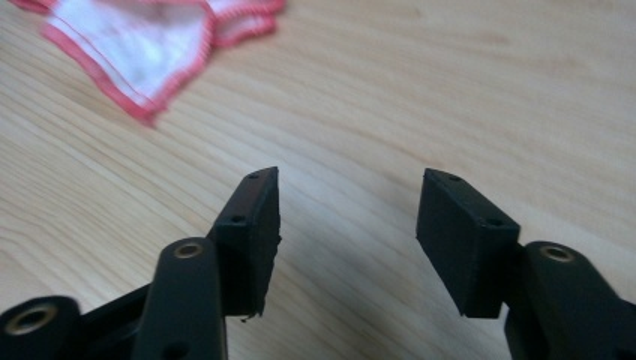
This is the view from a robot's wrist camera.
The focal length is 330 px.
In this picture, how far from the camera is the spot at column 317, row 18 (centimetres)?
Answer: 19 cm, roughly.
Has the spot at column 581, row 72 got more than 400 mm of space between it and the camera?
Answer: No
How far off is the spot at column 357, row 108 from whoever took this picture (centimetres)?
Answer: The camera is 15 cm from the spot at column 357, row 108.
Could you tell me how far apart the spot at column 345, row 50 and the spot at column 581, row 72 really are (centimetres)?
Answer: Roughly 12 cm in a straight line.
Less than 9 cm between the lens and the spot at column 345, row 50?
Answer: No
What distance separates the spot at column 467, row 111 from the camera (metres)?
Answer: It's 0.15 m away.
